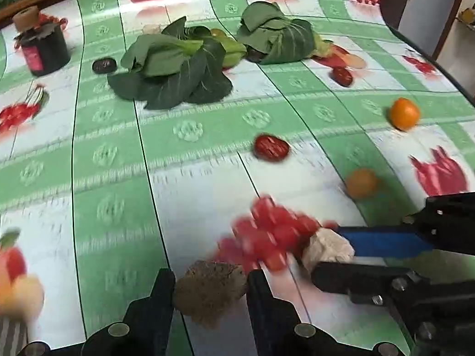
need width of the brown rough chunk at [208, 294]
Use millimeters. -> 29 millimeters
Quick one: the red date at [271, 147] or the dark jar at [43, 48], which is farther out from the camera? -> the dark jar
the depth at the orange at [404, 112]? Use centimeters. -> 21.4 centimeters
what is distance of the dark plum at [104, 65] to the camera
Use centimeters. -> 26.0 centimeters
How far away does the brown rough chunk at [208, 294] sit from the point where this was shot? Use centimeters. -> 11.0 centimeters
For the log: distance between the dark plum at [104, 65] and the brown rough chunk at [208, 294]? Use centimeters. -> 26.8 centimeters
